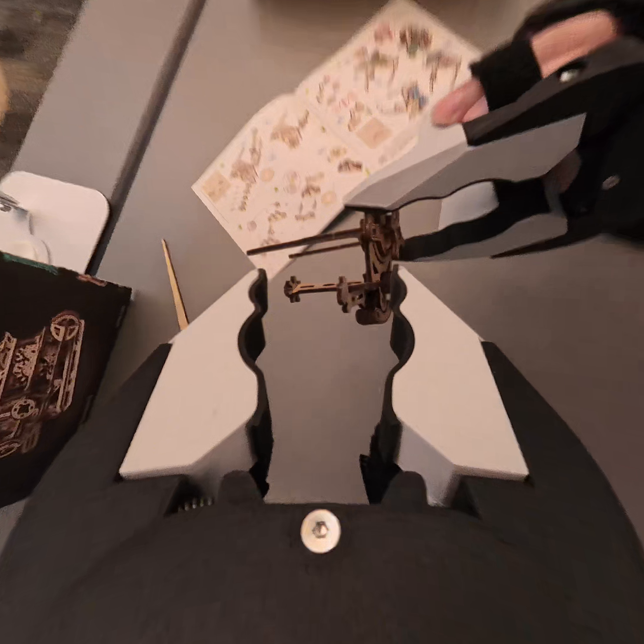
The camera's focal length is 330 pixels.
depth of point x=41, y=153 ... 16.0 in
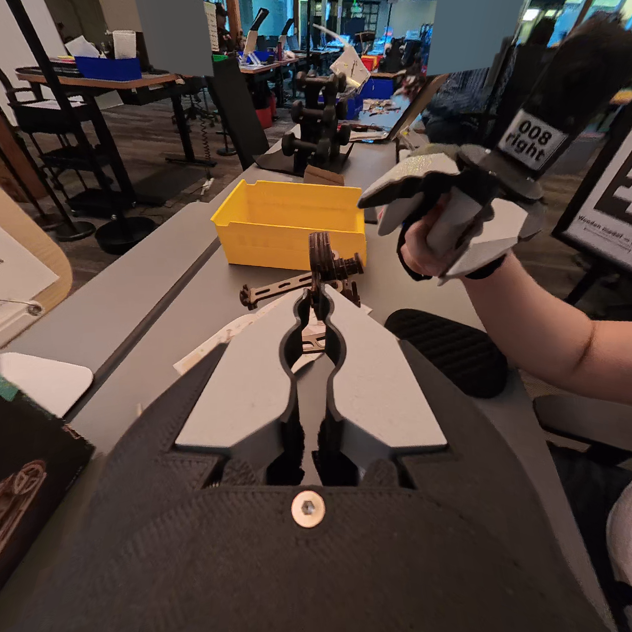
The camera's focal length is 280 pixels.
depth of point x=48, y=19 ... 147.5 in
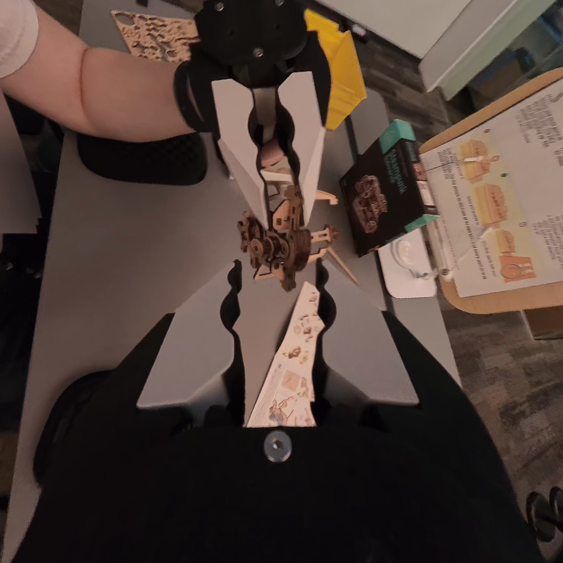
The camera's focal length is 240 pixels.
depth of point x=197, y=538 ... 1.5 in
